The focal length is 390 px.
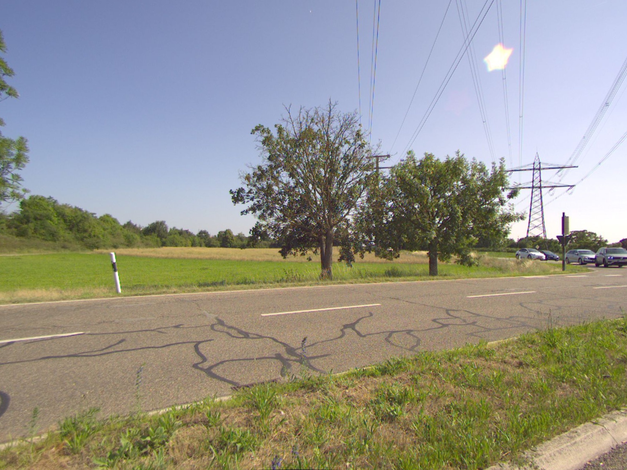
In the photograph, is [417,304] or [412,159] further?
[412,159]

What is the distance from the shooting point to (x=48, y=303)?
7.64 m

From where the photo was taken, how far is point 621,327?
20.5 feet

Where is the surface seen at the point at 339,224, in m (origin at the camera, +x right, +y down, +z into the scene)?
(1.10, -0.42, 16.37)

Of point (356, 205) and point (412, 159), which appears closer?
point (356, 205)

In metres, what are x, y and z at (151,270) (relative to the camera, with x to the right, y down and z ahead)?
(-10.90, 2.24, 25.44)

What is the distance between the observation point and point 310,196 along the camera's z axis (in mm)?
16032

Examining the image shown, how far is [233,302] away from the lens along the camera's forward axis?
8.29 metres

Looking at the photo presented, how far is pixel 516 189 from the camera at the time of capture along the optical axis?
17.8 metres

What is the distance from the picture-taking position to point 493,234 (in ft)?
67.5

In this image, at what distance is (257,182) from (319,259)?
14.5ft

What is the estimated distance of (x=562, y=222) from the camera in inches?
984

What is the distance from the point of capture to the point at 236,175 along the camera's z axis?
15168 millimetres

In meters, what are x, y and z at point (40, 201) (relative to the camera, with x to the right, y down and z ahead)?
(-49.55, -5.88, 68.21)

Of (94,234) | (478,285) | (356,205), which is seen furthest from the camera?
(94,234)

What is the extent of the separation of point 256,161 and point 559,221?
20.5 metres

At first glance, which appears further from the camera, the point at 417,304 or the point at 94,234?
the point at 94,234

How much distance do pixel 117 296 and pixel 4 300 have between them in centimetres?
221

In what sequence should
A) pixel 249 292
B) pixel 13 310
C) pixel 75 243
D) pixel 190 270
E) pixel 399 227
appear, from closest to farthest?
1. pixel 13 310
2. pixel 249 292
3. pixel 399 227
4. pixel 190 270
5. pixel 75 243

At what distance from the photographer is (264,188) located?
55.0 ft

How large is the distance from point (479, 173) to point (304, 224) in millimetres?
8527

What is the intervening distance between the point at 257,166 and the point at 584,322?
1291 cm

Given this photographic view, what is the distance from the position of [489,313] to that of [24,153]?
12050 millimetres
